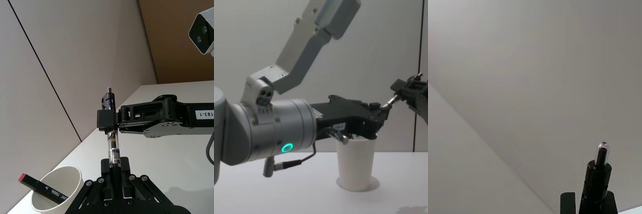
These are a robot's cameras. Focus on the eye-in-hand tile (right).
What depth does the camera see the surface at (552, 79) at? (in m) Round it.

0.62 metres

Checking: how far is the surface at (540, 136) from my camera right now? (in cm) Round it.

76 centimetres

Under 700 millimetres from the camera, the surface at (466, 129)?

no

